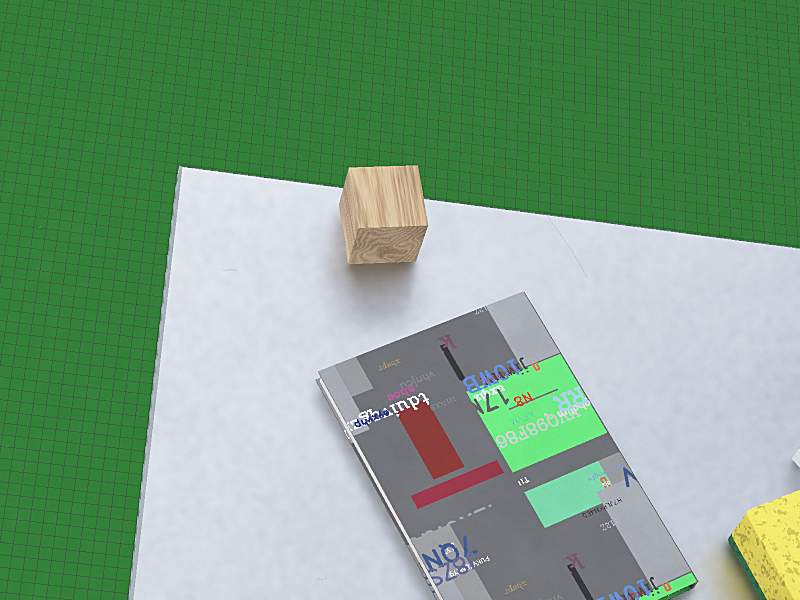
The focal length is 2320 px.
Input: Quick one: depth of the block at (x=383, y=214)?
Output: around 1.29 metres
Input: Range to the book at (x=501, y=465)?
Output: around 1.25 metres
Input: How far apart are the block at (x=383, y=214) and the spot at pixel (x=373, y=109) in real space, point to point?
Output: around 1.23 metres
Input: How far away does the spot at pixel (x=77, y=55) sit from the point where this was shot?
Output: around 2.48 metres
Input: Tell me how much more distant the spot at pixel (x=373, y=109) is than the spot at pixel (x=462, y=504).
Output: around 1.27 metres
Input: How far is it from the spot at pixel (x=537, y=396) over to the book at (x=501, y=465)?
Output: around 0.05 metres
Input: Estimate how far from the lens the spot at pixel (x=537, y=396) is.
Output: around 1.28 metres
